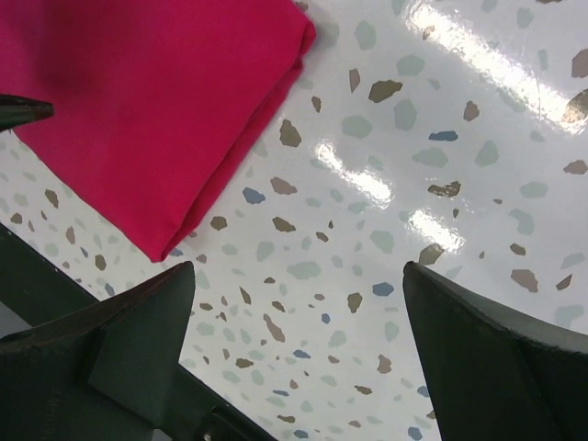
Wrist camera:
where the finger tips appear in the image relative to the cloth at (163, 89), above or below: below
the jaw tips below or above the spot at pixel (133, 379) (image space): above
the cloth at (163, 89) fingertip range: 18.2cm
